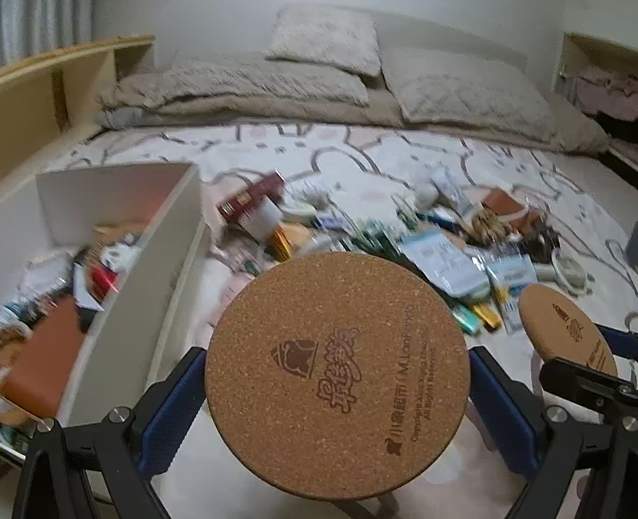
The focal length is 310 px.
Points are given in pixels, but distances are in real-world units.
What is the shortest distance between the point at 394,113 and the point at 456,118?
0.684 feet

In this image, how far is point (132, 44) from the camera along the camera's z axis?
76.3 cm

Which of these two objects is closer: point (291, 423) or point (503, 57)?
point (291, 423)

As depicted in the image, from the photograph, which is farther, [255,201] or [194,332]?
[255,201]

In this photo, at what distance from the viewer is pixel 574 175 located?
67.5 cm

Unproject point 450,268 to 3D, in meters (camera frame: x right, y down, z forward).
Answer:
(0.139, 0.010, 0.305)

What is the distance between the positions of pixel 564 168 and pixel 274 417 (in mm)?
1070

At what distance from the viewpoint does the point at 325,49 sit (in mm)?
819

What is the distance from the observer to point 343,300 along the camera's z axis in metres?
0.11

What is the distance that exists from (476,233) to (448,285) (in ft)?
0.44

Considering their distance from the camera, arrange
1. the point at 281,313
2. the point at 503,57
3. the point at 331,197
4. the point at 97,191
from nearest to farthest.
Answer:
the point at 281,313 < the point at 97,191 < the point at 331,197 < the point at 503,57

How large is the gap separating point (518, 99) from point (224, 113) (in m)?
1.00

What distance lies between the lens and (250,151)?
609 millimetres

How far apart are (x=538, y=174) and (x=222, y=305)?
0.82m

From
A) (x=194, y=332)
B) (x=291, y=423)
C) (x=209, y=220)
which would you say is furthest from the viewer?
(x=209, y=220)

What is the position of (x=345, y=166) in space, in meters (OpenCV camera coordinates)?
(0.047, -0.173, 0.553)

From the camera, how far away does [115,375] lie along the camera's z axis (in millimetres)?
128

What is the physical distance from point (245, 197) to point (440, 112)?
2.453ft

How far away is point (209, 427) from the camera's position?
7.58 inches

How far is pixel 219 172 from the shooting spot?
1.744 ft

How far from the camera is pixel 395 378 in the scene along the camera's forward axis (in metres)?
0.09

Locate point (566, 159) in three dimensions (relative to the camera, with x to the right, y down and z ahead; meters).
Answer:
(0.902, -0.375, 0.802)

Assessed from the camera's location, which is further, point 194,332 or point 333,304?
point 194,332
